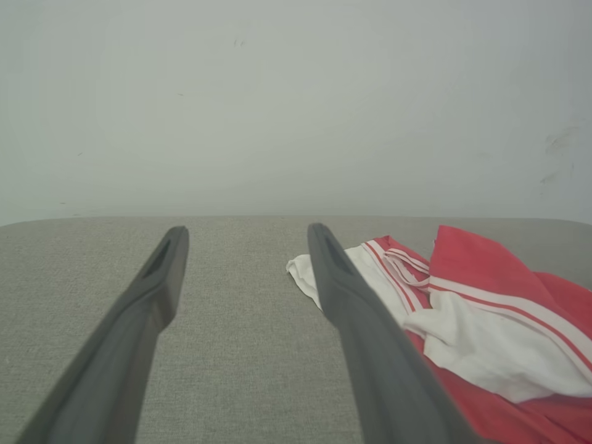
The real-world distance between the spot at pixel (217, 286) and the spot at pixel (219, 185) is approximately 35.5 cm.
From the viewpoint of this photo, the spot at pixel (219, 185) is 62.9 cm away.
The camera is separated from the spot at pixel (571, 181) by 78.6 cm.
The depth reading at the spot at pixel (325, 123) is 60.5 cm.
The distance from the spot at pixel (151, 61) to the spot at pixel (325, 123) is 34.2 cm.
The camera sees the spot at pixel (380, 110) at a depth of 61.2 cm.
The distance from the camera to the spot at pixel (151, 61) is 49.4 cm.
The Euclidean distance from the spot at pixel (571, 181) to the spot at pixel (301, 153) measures 68.6 cm.
